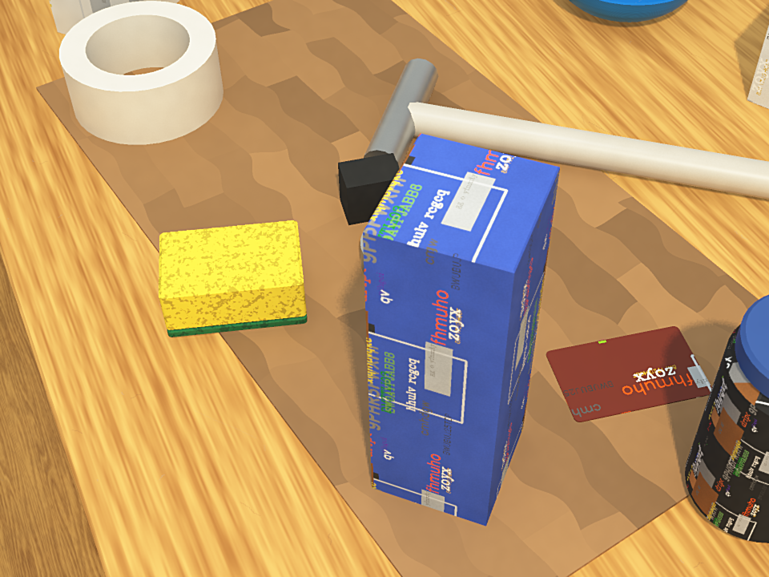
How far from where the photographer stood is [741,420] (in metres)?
0.513

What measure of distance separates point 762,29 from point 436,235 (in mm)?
560

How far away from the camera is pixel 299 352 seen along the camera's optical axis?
66.2 cm

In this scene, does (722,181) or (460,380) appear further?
(722,181)

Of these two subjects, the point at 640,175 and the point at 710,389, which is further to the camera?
the point at 640,175

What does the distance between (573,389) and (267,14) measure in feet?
1.462

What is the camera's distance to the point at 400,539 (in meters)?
0.575

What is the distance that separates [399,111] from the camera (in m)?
0.777

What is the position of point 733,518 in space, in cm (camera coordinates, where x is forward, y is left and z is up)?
(55.9, -17.9, -11.8)

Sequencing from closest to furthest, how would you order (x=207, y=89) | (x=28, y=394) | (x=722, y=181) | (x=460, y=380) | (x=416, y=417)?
(x=460, y=380) → (x=416, y=417) → (x=722, y=181) → (x=207, y=89) → (x=28, y=394)

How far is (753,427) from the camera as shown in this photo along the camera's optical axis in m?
0.508

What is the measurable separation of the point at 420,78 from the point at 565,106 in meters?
0.113

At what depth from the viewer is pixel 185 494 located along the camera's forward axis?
59.8 centimetres

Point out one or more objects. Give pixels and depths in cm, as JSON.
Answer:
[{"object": "block", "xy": [364, 185], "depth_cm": 71.4}, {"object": "card", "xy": [628, 373], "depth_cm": 64.7}]

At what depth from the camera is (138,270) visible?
714mm

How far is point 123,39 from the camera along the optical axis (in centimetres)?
83.5

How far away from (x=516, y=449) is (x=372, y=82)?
13.77 inches

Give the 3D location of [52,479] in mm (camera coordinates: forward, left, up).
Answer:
(1494, 455, -262)
